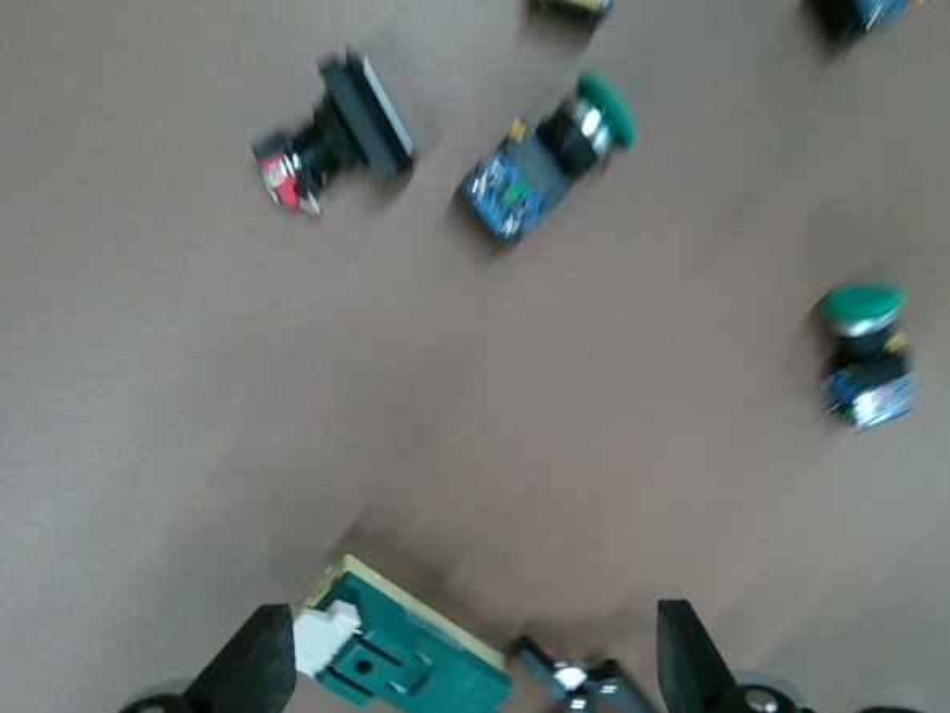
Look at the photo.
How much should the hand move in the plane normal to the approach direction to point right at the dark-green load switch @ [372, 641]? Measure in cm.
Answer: 5.8 cm to the left / 7.9 cm down
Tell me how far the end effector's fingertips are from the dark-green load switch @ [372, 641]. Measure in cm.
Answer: approx. 16.0 cm
